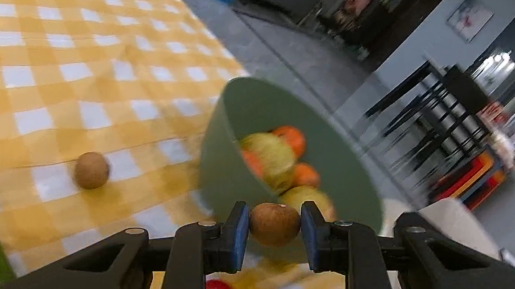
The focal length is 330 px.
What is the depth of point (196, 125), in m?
0.35
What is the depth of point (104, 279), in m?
0.06
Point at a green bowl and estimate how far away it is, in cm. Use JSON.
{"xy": [251, 106], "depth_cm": 34.2}
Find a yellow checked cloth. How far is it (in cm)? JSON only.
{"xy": [48, 62], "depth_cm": 25.6}
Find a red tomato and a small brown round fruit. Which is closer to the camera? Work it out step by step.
Red tomato: at (216, 288), depth: about 20.2 cm
Small brown round fruit: at (273, 222), depth: about 14.0 cm
Comparison: 14.0 < 20.2
Closer to the camera: small brown round fruit
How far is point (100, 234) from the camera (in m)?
0.19
